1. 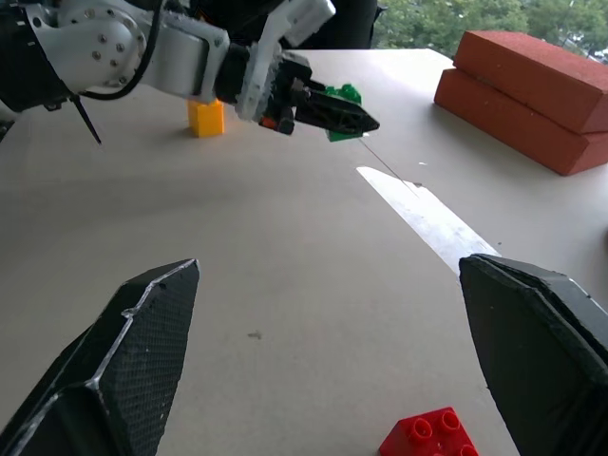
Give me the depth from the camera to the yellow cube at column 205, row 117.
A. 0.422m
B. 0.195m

A

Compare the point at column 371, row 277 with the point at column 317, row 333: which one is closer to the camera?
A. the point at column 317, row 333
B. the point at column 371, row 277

A

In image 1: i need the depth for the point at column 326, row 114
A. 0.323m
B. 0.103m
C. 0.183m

A

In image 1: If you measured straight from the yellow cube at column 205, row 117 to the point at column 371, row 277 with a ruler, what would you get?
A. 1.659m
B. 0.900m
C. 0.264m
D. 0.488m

C

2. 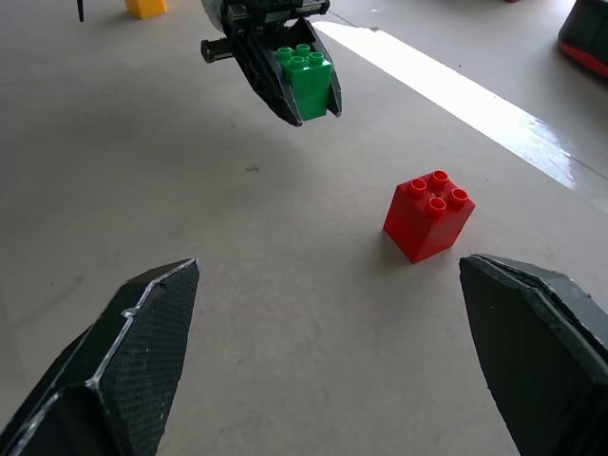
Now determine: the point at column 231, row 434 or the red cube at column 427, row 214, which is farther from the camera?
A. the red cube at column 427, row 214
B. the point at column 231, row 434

A

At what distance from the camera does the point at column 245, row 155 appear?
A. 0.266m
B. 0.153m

A

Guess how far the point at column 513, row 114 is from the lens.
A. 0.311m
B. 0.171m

A

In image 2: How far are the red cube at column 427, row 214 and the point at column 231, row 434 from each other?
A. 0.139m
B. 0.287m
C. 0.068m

A

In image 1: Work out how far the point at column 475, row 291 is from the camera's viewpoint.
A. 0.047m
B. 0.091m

B

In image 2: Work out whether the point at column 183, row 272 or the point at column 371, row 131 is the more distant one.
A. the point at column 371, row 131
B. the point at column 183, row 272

A

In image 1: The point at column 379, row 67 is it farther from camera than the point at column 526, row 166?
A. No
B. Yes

B

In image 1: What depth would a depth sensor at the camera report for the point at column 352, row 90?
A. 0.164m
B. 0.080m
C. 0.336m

C

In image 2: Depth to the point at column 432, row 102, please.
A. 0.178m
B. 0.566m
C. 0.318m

C

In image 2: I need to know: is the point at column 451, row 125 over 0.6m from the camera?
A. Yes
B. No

B

